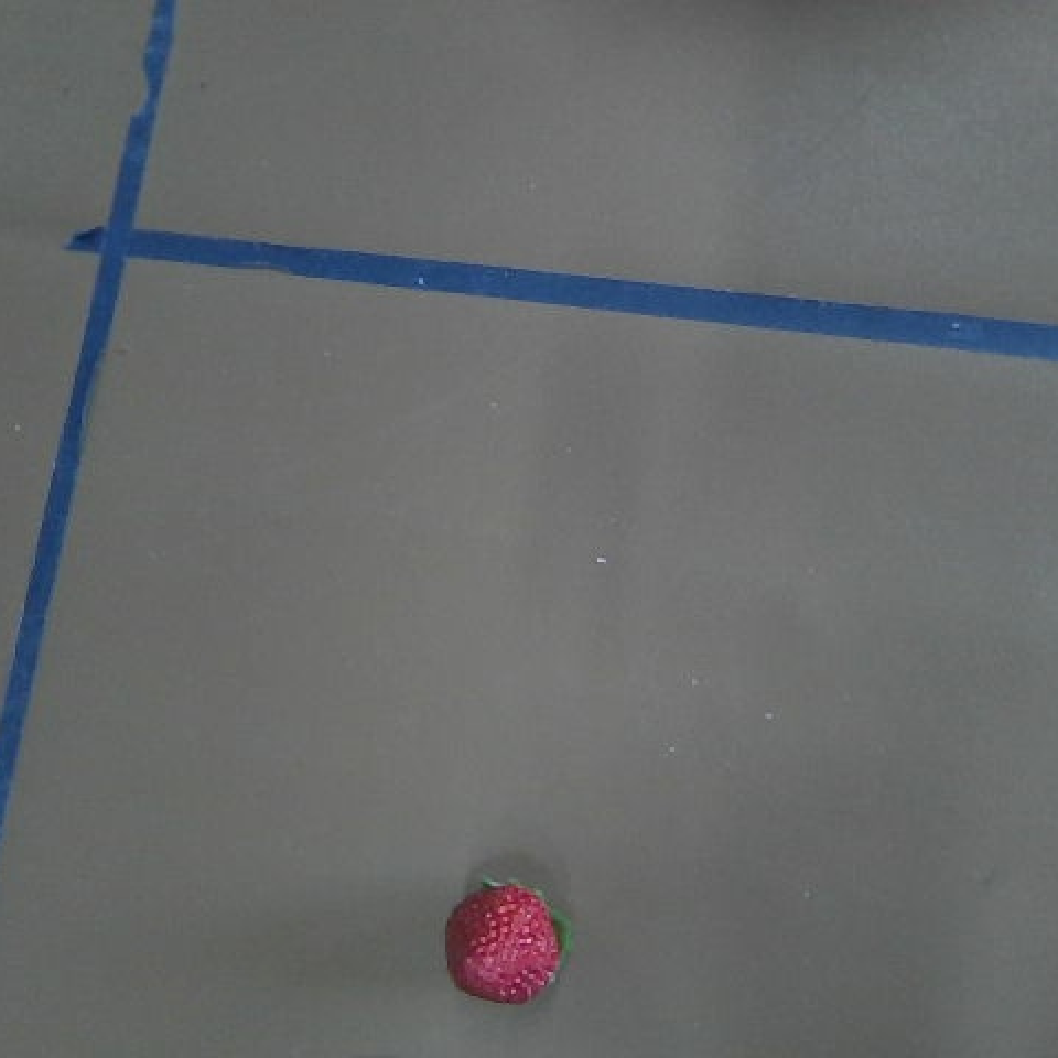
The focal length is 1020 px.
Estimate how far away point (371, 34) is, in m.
0.34
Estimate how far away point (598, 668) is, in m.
0.30
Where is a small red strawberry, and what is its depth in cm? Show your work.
Pixel: (508, 942)
Endpoints: (461, 902), (545, 986)
Apparent size = √((545 − 461)² + (986 − 902)²) = 119 px
Real size ≈ 3.2 cm
Depth = focal length × real size ÷ apparent size = 1020 × 3.2 ÷ 119 = 27.4 cm
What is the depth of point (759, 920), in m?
0.29
